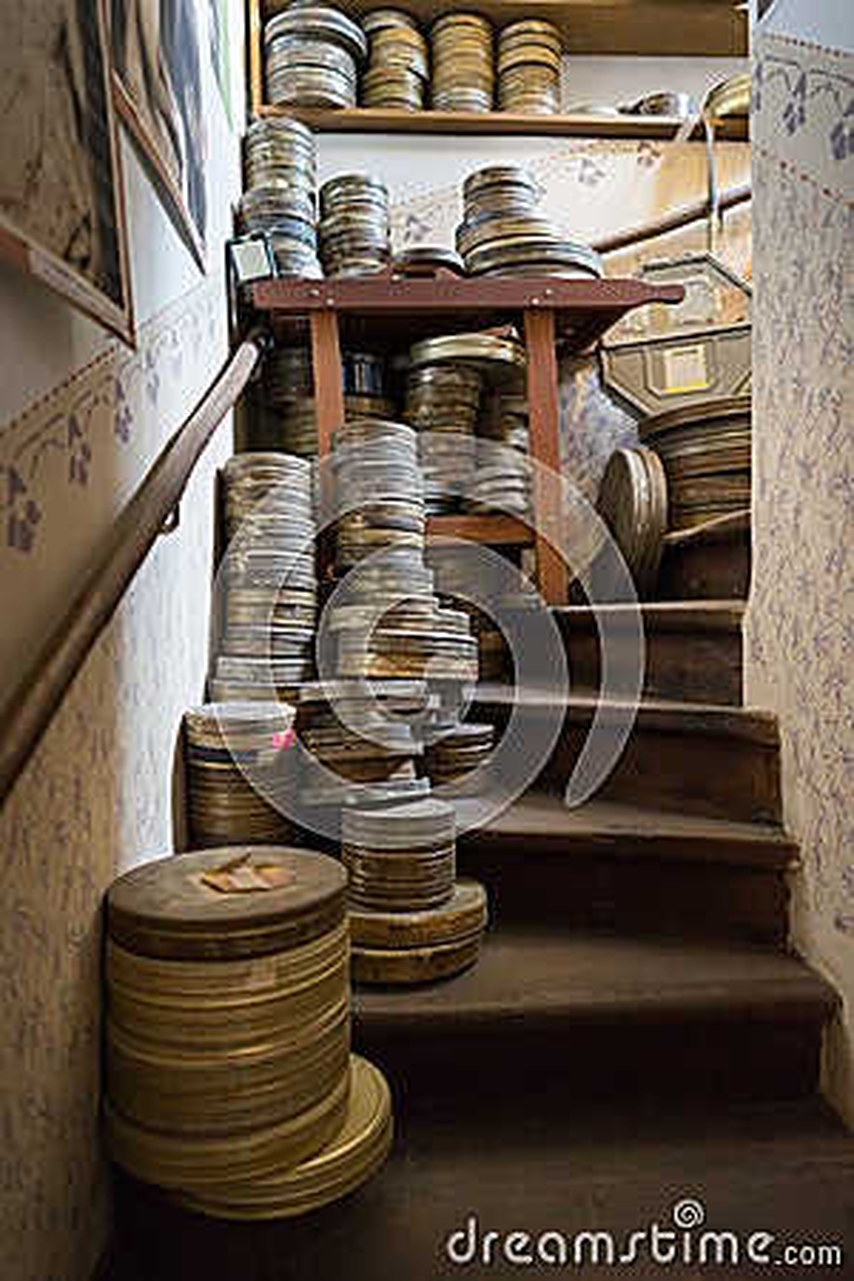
So how far away from us is the spot at pixel (4,1026) in this picture? A rough figure will do.
Approx. 4 ft
Which one's further back, the stair tread at pixel (604,983) or the spot at pixel (639,678)?
The spot at pixel (639,678)
At what distance from the camera does the wooden stair step at pixel (599,1023) appear? A rough figure will do.
Approx. 5 ft
ok so the spot at pixel (678,653) and the stair riser at pixel (593,1060), which one is further away from the camera in this shot
The spot at pixel (678,653)
does the spot at pixel (271,482) sit further than 4 ft away from the lens
Yes
